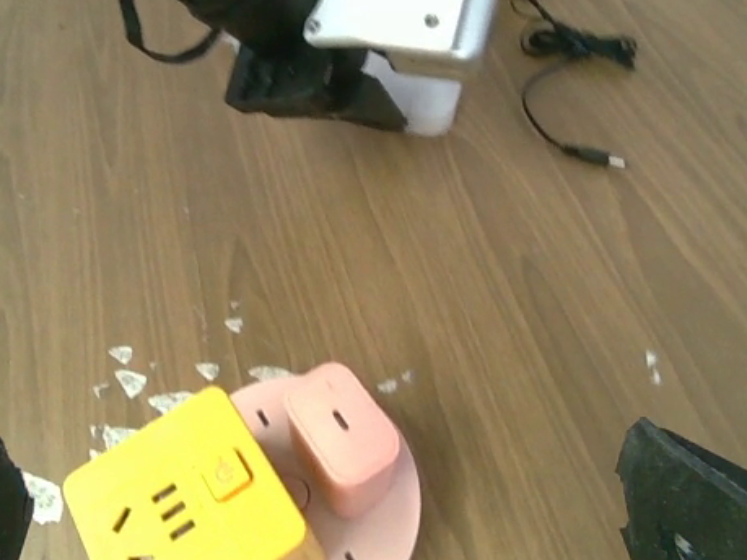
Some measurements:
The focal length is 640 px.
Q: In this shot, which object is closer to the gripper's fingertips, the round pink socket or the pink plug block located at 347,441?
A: the pink plug block
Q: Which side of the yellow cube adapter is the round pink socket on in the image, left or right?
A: right
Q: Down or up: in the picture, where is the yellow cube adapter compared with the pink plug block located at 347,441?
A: down
